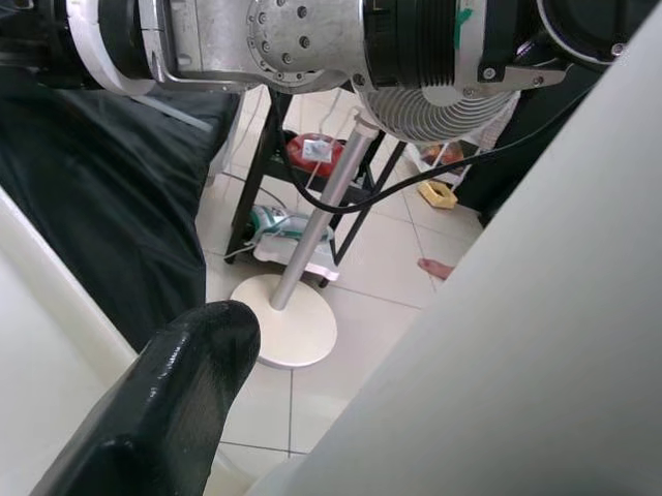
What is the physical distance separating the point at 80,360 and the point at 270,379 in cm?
79.7

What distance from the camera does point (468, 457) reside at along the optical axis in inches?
3.39

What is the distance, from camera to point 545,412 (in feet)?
0.235

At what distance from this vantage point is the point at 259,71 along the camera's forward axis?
217 mm

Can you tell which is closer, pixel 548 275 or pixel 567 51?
pixel 548 275

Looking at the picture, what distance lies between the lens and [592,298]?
69mm

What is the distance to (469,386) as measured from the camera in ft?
0.285

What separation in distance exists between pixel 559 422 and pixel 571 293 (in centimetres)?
2.2

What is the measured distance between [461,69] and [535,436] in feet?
0.538

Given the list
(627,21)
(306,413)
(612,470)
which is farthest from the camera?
(306,413)

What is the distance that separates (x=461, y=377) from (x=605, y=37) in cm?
15.2

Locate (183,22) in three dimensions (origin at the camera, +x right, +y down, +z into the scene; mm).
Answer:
(-75, -111, 207)

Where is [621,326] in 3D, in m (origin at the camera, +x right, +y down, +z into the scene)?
(0.044, 0.012, 0.065)

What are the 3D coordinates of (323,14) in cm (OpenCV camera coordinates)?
(-0.6, -10.6, 19.1)

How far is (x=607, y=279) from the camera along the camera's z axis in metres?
0.068

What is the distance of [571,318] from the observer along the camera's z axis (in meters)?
0.071

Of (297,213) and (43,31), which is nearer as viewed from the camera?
(43,31)

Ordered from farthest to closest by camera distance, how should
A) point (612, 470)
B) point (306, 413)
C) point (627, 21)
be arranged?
1. point (306, 413)
2. point (627, 21)
3. point (612, 470)

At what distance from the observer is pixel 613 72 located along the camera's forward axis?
3.49 inches

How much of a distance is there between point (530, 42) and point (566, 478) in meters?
0.171

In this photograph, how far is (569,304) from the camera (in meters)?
0.072

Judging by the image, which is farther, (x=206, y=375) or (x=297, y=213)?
(x=297, y=213)
